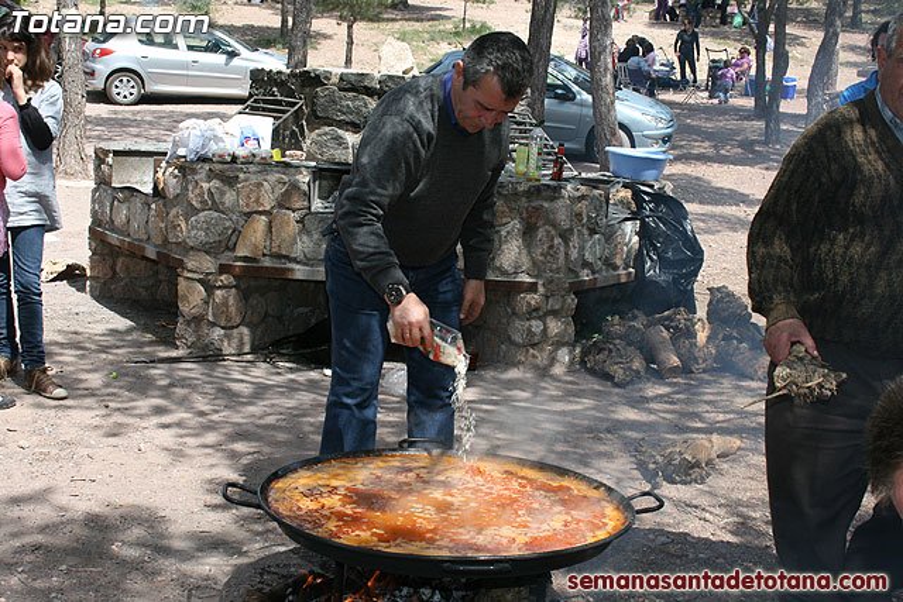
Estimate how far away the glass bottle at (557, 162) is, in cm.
689.5
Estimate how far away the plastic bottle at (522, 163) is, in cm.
672.3
